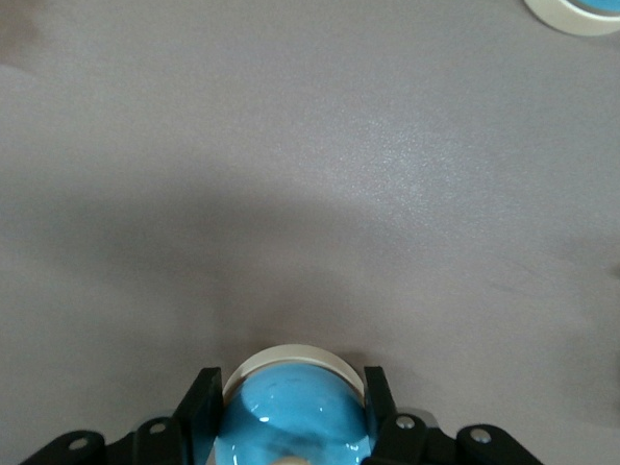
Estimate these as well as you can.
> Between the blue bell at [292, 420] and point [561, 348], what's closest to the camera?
blue bell at [292, 420]
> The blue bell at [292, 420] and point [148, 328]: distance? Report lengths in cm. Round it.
7
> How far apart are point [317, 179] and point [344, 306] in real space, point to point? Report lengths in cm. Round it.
5
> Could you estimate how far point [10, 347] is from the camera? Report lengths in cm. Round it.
16
